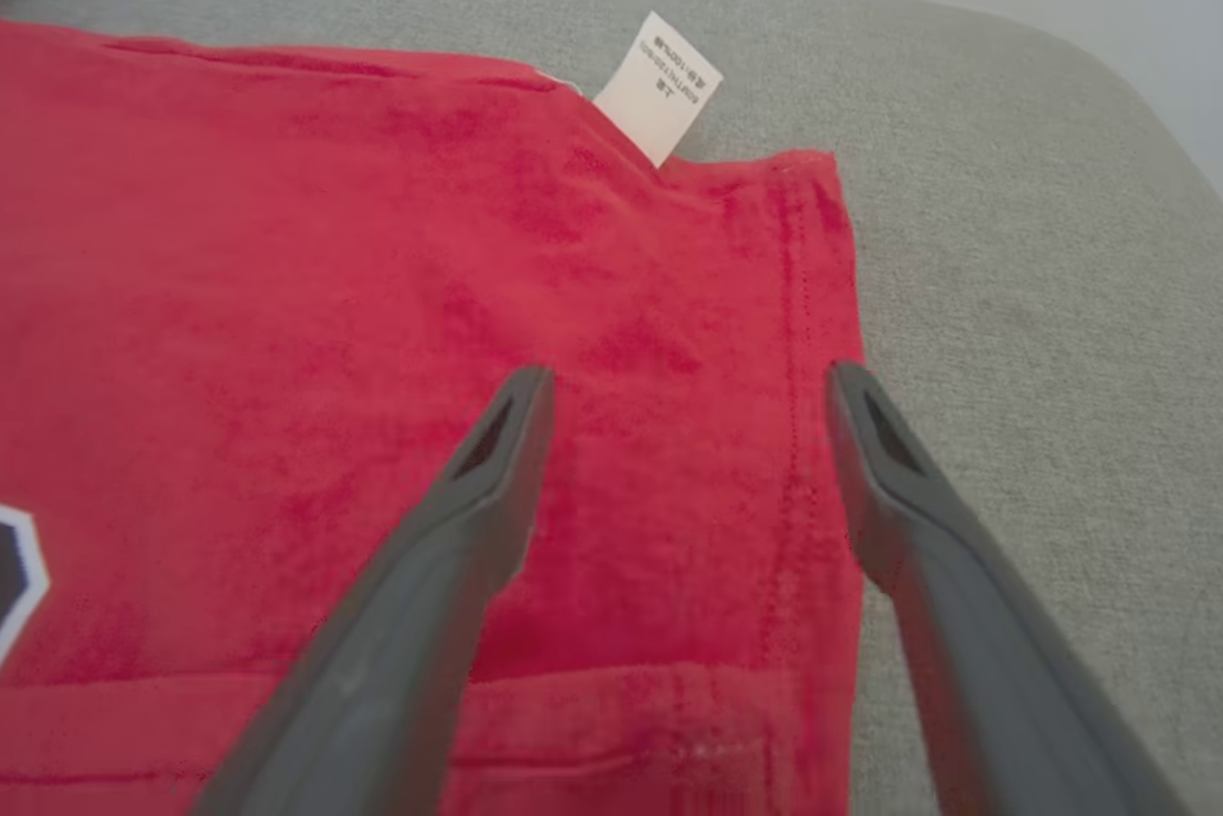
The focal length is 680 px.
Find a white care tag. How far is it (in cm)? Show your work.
Position in the image: (660, 87)
Edges: (623, 131), (689, 45)
Apparent span = sqrt((689 - 623)^2 + (131 - 45)^2) = 108 px
Real span: about 2.9 cm
Depth = focal length * real span / apparent span = 680 * 2.9 / 108 = 18.3 cm
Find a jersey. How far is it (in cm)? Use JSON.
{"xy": [240, 233], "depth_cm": 15.3}
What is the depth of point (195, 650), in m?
0.106
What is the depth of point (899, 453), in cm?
9.2
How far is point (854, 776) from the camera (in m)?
0.114
